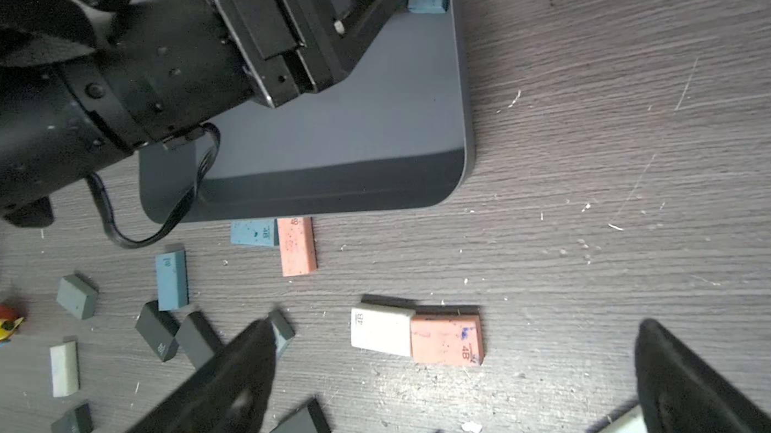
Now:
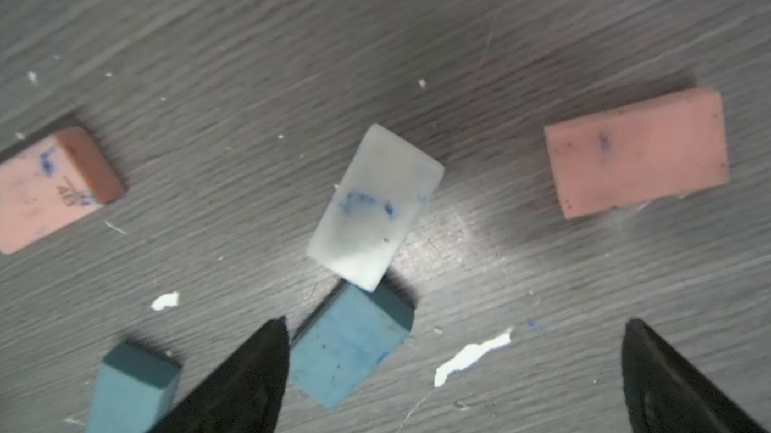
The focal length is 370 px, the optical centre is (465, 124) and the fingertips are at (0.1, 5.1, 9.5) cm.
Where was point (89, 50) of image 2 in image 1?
[501, 284]
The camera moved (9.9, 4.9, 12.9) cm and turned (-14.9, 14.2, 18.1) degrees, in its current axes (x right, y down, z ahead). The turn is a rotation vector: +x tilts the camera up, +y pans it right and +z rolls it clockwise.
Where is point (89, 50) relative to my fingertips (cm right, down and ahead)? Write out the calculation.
Match in image 1: (501, 284)
Lens distortion: small
Corrected for the turn = (501, 284) rotated by (14.9, -14.2, -18.1) degrees = (441, 176)
Shift in x = 441 - 89 = 352 px
Pixels from centre = 441 - 465 = -24 px
Depth = (focal length × move right - pixels from centre × move ahead) / shift = (370 × 9.9 - (-24) × 12.9) / 352 = (3663 - (-309.6)) / 352 = 3972.6 / 352 = 11.3 cm
Right of the camera ≈ -11.5 cm
Down from the camera ≈ -2.1 cm
Offset = (right, down, depth) - fingertips = (-11.5, -2.1, 11.3) - (0.1, 5.1, 9.5) = (-11.6, -7.2, 1.8) cm
If I closed now, would that point be between the fingertips? no
